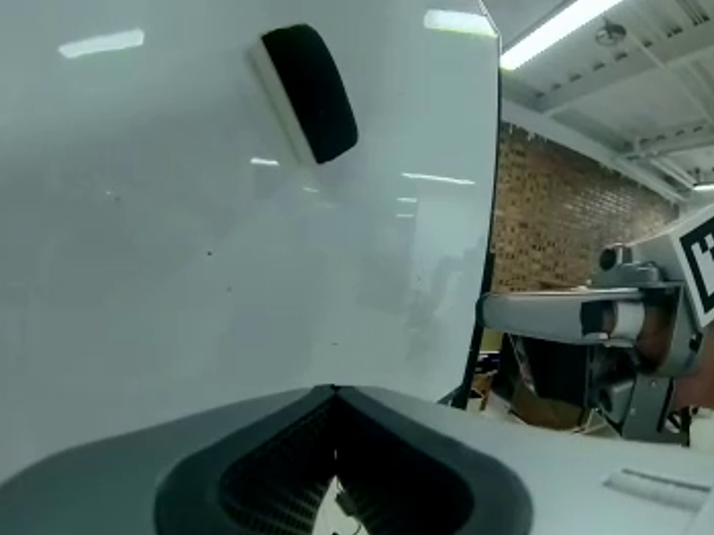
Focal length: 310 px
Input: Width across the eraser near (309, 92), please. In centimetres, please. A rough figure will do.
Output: 6 centimetres.
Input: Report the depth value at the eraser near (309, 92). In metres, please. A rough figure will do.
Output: 0.23 metres.
